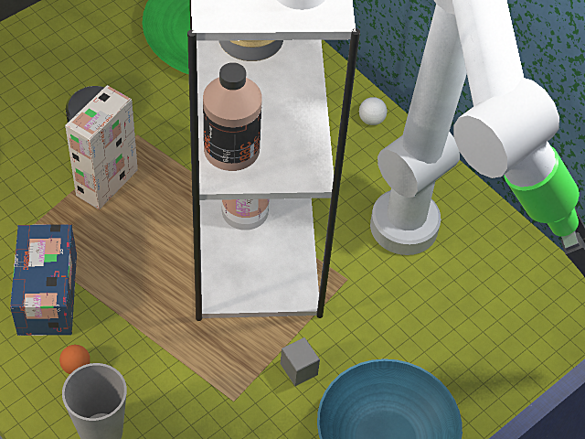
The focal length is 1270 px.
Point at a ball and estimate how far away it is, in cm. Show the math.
Position in the image: (74, 358)
Endpoints: (60, 364), (86, 350)
Size in pixels = sqrt((86 - 60)**2 + (364 - 350)**2) = 30 px
Real size ~ 3.7 cm
Depth = focal length * real size / size in pixels = 1270 * 3.7 / 30 = 156.6 cm
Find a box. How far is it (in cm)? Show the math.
Position in the image: (44, 280)
Endpoints: (40, 334), (47, 225)
Size in pixels = sqrt((47 - 40)**2 + (334 - 225)**2) = 109 px
Real size ~ 14.8 cm
Depth = focal length * real size / size in pixels = 1270 * 14.8 / 109 = 172.4 cm
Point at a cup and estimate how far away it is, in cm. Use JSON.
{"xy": [96, 401], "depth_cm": 161.3}
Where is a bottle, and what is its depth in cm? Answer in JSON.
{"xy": [231, 119], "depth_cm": 143.9}
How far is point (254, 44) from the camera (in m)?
1.593
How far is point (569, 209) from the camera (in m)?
1.397
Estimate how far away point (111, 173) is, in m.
1.797
